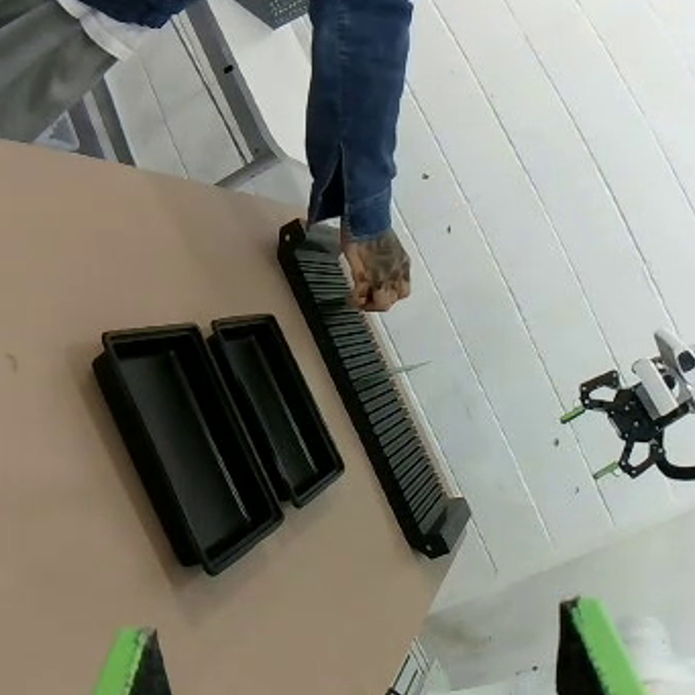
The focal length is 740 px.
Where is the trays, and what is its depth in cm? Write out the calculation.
Position in the image: (223, 431)
Edge pixels: (137, 331), (239, 558)
Size in pixels = sqrt((239 - 137)**2 + (558 - 331)**2) = 249 px
True size ~ 19.2 cm
Depth = focal length * true size / size in pixels = 740 * 19.2 / 249 = 57.1 cm
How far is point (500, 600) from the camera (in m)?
2.151
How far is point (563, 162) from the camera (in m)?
1.978
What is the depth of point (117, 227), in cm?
62.2
